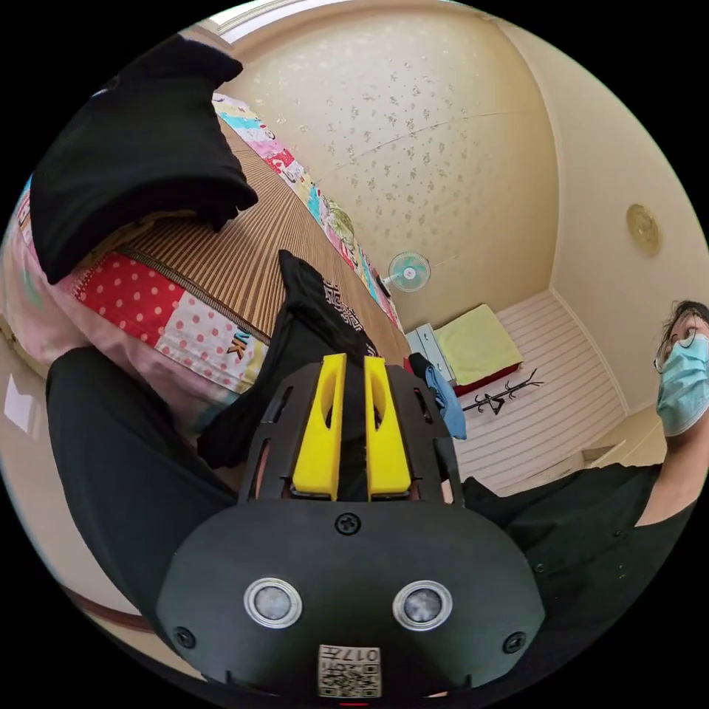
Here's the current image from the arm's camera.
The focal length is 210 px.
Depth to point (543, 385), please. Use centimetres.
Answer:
It's roughly 242.9 cm from the lens.
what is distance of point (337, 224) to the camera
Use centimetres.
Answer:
It's about 141.1 cm away.
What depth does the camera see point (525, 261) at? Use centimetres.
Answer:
That's 239.1 cm.
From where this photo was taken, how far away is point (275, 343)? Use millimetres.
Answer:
About 344 mm.
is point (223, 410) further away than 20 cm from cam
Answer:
Yes.
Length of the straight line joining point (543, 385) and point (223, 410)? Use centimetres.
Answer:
Approximately 370.9 cm.
